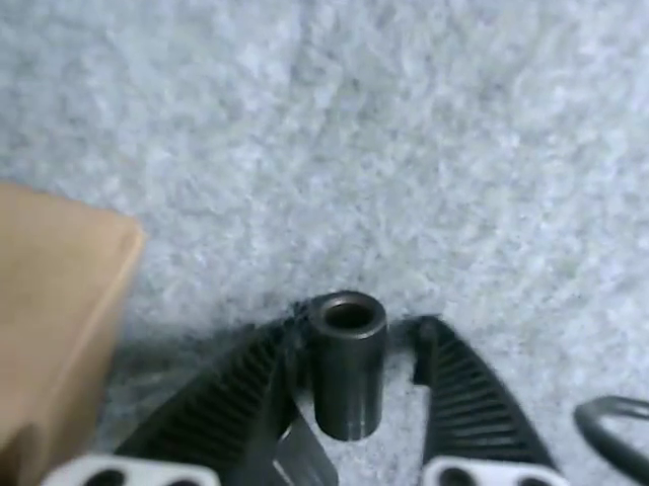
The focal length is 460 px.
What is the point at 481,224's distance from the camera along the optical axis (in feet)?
0.41

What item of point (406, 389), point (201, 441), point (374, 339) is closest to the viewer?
point (201, 441)

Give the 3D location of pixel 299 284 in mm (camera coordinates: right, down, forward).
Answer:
(-11, 12, 130)

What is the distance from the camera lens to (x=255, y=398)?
0.10 meters

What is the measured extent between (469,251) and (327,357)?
0.05 m

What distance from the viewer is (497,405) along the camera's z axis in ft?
0.30

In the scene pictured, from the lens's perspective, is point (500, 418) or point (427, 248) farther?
point (427, 248)

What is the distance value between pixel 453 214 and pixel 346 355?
0.05 m

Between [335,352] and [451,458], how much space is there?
38 millimetres

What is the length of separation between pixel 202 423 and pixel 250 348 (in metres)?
0.02

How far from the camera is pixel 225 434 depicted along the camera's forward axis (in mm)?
85

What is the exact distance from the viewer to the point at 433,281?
0.439 feet

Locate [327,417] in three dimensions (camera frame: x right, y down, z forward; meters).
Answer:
(-0.003, 0.047, 0.123)

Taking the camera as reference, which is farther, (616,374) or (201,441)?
(616,374)

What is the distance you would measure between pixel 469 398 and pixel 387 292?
0.148 feet

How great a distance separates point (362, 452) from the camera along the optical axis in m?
0.16

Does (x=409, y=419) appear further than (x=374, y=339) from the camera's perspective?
Yes

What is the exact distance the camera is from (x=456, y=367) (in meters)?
0.10

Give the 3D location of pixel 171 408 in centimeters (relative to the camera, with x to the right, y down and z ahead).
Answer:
(-3.2, 3.2, 8.9)

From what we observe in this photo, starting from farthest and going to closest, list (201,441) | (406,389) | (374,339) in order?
(406,389) > (374,339) > (201,441)

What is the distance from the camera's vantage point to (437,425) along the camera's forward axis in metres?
0.09

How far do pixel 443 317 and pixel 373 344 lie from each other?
1.49 inches

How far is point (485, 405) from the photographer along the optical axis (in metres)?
0.09
